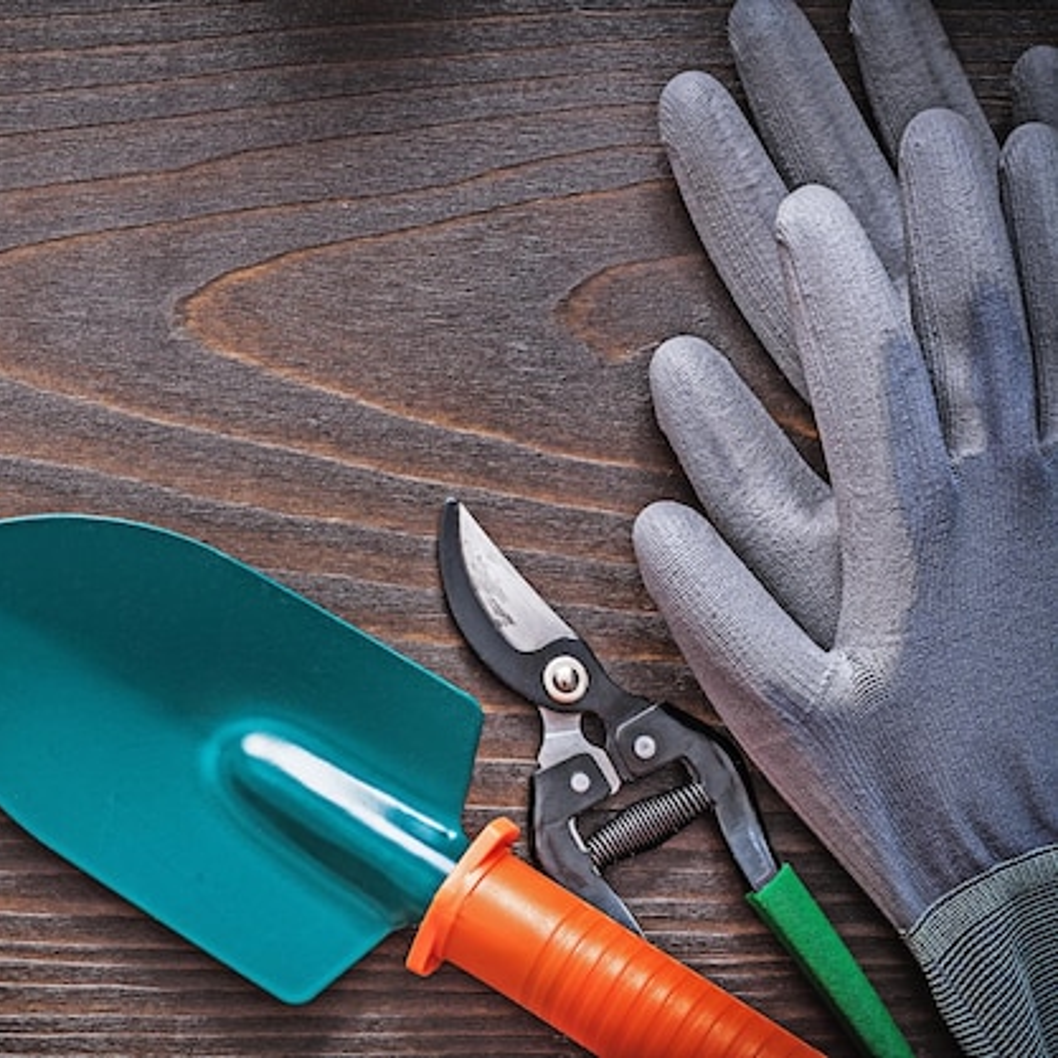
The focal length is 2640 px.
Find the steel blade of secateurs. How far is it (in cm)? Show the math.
Position in the image: (493, 597)
Edge pixels: (442, 516), (529, 653)
Size in pixels = sqrt((529 - 442)^2 + (653 - 516)^2) = 162 px
Physical size: about 3.4 cm
Depth = focal length * physical size / size in pixels = 2640 * 3.4 / 162 = 55.4 cm
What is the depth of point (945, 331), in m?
0.55
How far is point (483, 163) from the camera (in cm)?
56.8
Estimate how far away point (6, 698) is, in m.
0.56
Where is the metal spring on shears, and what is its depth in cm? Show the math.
Position in the image: (645, 823)
Edge pixels: (589, 856), (704, 792)
Size in pixels = sqrt((704 - 589)^2 + (856 - 792)^2) = 132 px
Physical size: about 2.7 cm
Depth = focal length * physical size / size in pixels = 2640 * 2.7 / 132 = 54.0 cm
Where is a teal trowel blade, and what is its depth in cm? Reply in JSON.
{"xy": [196, 734], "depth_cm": 56.0}
